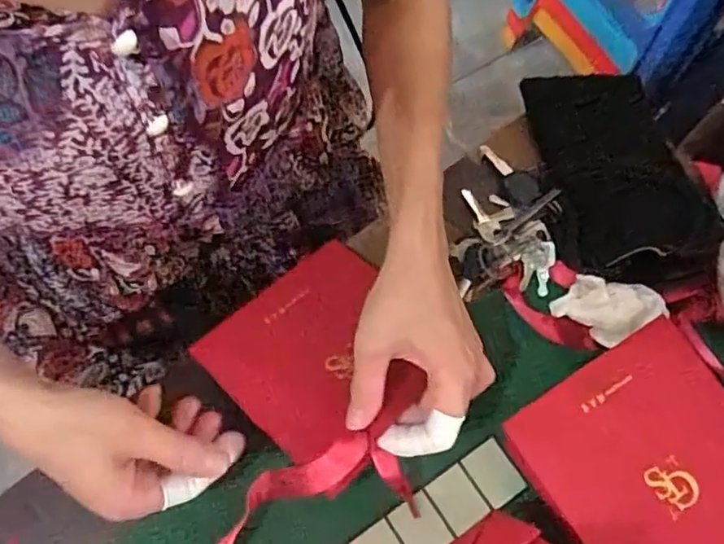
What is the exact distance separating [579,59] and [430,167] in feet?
2.52

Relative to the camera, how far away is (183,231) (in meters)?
0.40

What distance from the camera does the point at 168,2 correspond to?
0.887 ft

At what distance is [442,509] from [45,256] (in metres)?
0.31

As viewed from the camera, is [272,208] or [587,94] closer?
[272,208]

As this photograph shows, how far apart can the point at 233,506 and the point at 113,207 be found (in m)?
0.20

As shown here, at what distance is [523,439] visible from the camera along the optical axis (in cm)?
39.3

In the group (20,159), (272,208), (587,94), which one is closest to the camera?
(20,159)

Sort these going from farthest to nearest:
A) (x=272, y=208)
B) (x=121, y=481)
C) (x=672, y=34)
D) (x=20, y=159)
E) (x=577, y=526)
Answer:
1. (x=672, y=34)
2. (x=272, y=208)
3. (x=577, y=526)
4. (x=121, y=481)
5. (x=20, y=159)

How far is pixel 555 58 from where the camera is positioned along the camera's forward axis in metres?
1.13

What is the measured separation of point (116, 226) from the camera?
36.8 cm

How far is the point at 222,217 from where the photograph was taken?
1.358ft

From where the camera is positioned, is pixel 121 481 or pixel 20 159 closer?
pixel 20 159

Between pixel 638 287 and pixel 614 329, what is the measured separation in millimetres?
36

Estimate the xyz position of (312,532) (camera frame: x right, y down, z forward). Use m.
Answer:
(-0.032, 0.171, 0.402)

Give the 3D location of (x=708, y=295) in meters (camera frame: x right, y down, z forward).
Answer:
(0.263, 0.018, 0.462)

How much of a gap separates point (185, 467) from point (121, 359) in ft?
0.66

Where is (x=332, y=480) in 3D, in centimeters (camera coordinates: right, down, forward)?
(-1.8, 12.5, 36.7)

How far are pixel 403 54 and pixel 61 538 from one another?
387mm

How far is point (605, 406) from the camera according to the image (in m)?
0.40

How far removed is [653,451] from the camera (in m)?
0.39

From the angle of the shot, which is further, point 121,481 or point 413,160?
point 413,160

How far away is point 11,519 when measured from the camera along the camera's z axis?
0.40m
